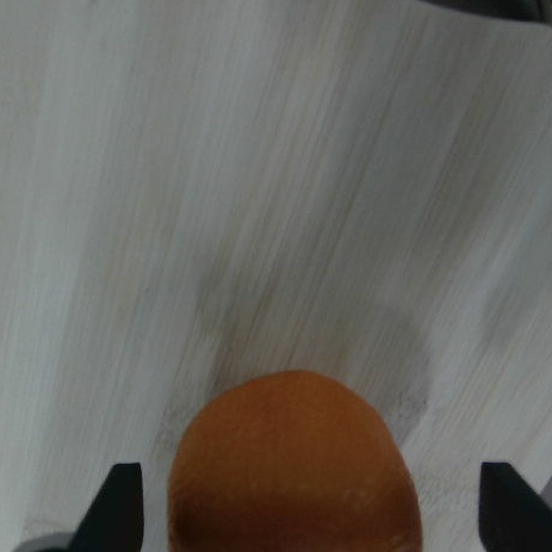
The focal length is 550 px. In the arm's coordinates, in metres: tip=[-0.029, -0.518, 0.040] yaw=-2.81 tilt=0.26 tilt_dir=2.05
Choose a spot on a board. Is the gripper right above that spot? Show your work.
Board: at (177, 197)
Going straight down, the gripper lands at: (295, 407)
Gap right in the picture ≈ -0.035 m
Gap up in the picture ≈ 0.077 m
Picture right, in the arm's axes = (cos(yaw), sin(yaw)) = (cos(-2.81), sin(-2.81)) = (-0.946, -0.326)
Picture up, in the arm's axes = (-sin(yaw), cos(yaw)) = (0.326, -0.946)
Move = gap right · picture right + gap up · picture up = -0.035 · (-0.946, -0.326) + 0.077 · (0.326, -0.946) = (0.058, -0.061) m
Goal = tip + move = (-0.029, -0.518) + (0.058, -0.061) = (0.029, -0.579) m
Length of the move = √(0.058² + (-0.061)²) = 0.084 m
Lined up (within 0.02 m)? 0.084 ≥ 0.02, so no
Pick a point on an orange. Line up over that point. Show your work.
Orange: at (290, 473)
Going straight down, the gripper lands at: (295, 407)
Gap right in the picture ≈ -0.006 m
Gap up in the picture ≈ 0.019 m (as if seen from straight overhead; perspective puts the point's pixel below the landing spot)
Picture right, in the arm's axes = (cos(yaw), sin(yaw)) = (cos(-2.81), sin(-2.81)) = (-0.946, -0.326)
Picture up, in the arm's axes = (-sin(yaw), cos(yaw)) = (0.326, -0.946)
Move = gap right · picture right + gap up · picture up = -0.006 · (-0.946, -0.326) + 0.019 · (0.326, -0.946) = (0.012, -0.016) m
Goal = tip + move = (-0.029, -0.518) + (0.012, -0.016) = (-0.017, -0.534) m
Length of the move = √(0.012² + (-0.016)²) = 0.02000 m
Lined up before moving (within 0.02 m)? 0.02000 ≥ 0.02, so no
